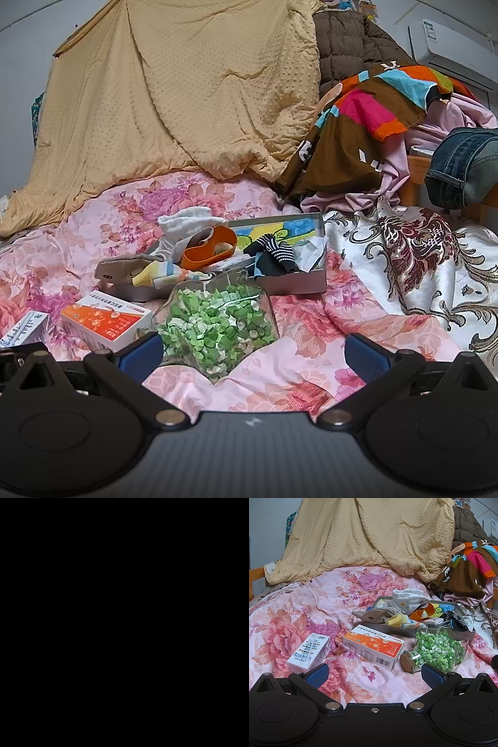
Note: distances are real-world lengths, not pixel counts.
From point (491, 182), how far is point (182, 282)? Roughly 45.0 cm
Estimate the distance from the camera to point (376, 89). Roughly 53.2 cm
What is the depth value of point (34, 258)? Roughly 47.0 cm
